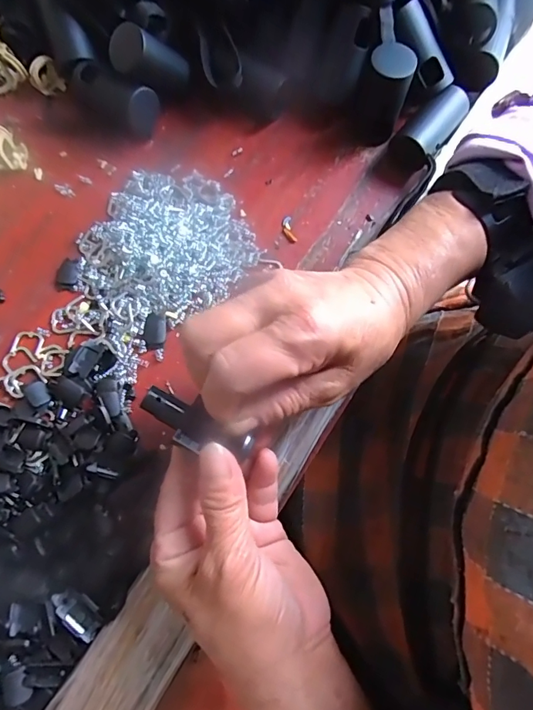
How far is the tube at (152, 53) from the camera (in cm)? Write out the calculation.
Edge pixels: (112, 34), (186, 85)
Actual size ≈ 6.3 cm
Size in pixels = √((186 − 112)² + (85 − 34)²) = 90 px
Focal length ≈ 460 px
Distance = focal length × actual size ÷ size in pixels = 460 × 6.3 ÷ 90 = 32.2 cm
